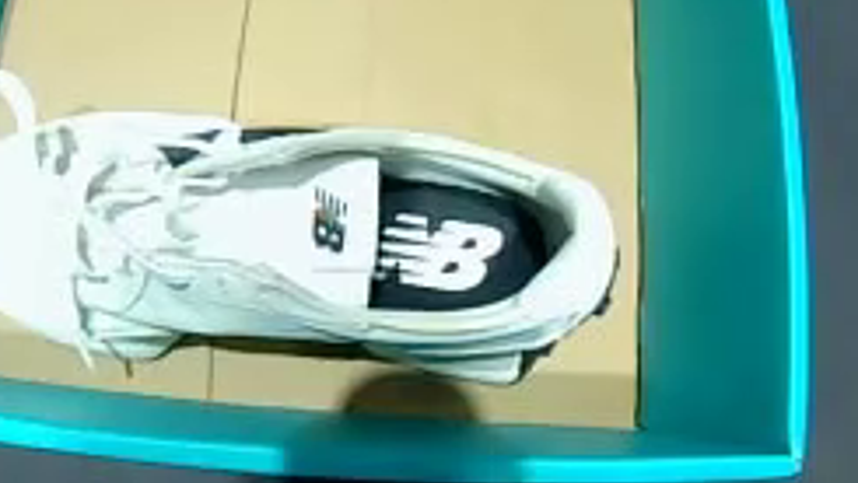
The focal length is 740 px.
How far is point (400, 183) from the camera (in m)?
0.303
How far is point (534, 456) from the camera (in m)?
0.223
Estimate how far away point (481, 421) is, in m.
0.348
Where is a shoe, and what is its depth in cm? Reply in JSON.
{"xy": [127, 236], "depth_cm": 24.5}
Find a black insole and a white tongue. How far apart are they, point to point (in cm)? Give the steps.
Black insole: at (457, 246), depth ≈ 30.5 cm
White tongue: at (306, 218), depth ≈ 25.3 cm
Difference in the image plane ≈ 5.3 cm
Depth difference = 30.5 − 25.3 = 5.2 cm
Total distance = √(difference in the image plane² + depth difference²) = √(5.3² + 5.2²) = 7.4 cm
